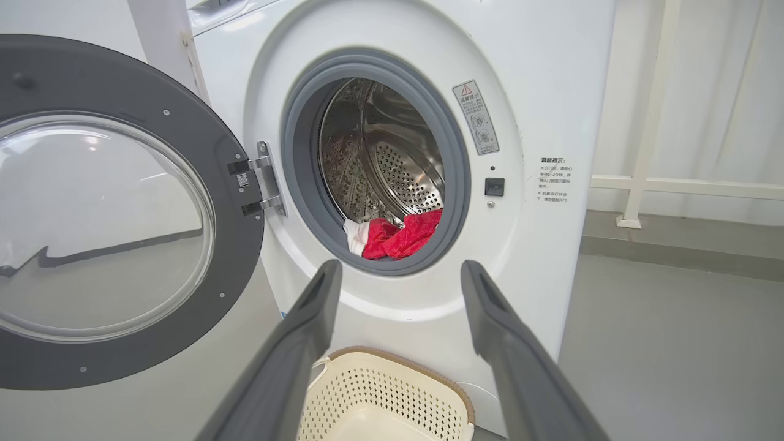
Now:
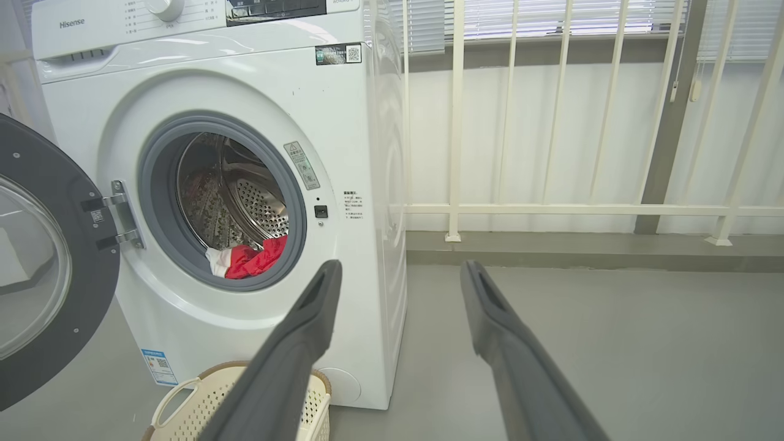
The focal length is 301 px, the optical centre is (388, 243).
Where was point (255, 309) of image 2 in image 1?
[392, 296]
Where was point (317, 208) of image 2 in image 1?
[489, 182]
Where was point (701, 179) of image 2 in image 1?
out of view
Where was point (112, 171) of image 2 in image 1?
[257, 131]
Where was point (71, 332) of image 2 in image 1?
[218, 297]
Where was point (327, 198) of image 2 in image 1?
[508, 168]
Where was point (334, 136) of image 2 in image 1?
[542, 65]
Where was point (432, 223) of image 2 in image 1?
[598, 201]
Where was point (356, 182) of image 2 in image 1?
[566, 144]
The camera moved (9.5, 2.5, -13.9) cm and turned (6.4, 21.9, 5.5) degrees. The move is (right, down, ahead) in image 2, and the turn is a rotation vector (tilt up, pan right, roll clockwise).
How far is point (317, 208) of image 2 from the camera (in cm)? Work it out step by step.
Same point in image 1: (489, 182)
Lens distortion: small
With the camera's turn undone = (489, 182) rotated by (-6.4, -21.9, -5.5) degrees = (366, 215)
Shift in x = 366 - 317 = 49 px
Pixels from centre = 366 - 388 = -22 px
Depth = (focal length × move right - pixels from centre × move ahead) / shift = (301 × 9.5 - (-22) × (-13.9)) / 49 = (2859.5 - 305.8) / 49 = 2553.7 / 49 = 52.1 cm
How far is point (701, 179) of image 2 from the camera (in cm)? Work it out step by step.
Same point in image 1: out of view, so can't triangulate
Estimated depth ≈ 120.1 cm
